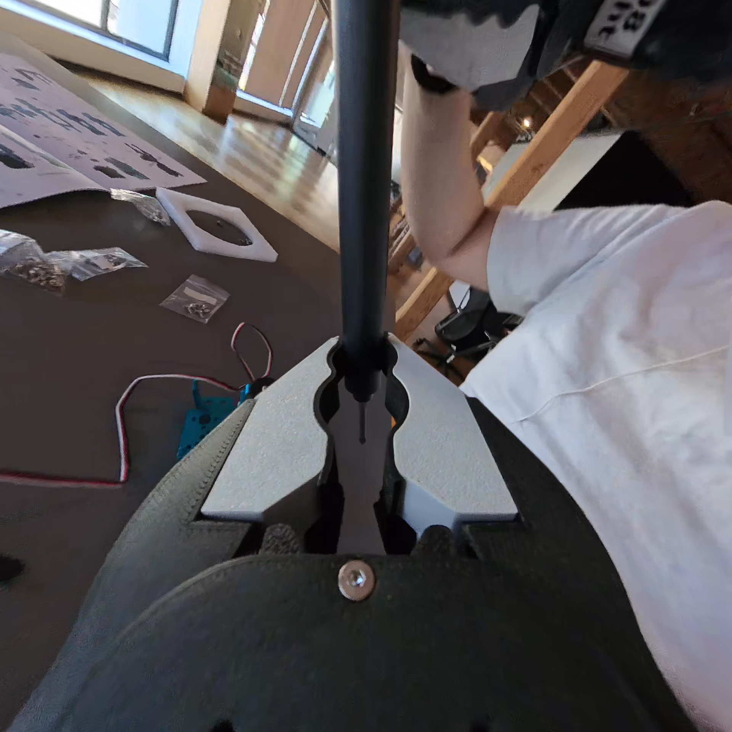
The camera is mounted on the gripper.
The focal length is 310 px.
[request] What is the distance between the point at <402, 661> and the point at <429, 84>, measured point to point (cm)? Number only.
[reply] 28.7
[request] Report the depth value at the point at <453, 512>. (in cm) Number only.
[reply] 6.4
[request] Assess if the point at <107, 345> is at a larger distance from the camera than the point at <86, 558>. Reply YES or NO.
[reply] YES
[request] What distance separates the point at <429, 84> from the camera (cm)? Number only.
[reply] 20.8
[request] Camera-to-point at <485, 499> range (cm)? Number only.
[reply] 6.6
